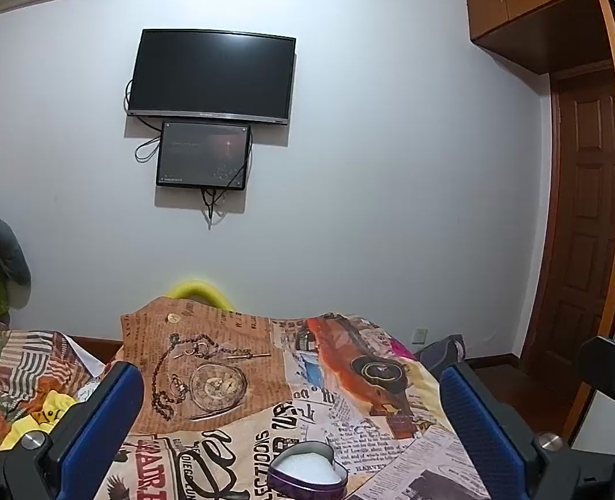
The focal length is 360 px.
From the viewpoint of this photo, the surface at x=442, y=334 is 196.2 cm away.
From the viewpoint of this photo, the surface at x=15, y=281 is 129.3 cm away.
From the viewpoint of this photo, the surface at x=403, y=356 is 95.1 cm away.
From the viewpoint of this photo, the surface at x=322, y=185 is 165.7 cm away.
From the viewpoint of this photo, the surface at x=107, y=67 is 133.2 cm away.
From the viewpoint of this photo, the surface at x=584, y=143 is 157.9 cm away.
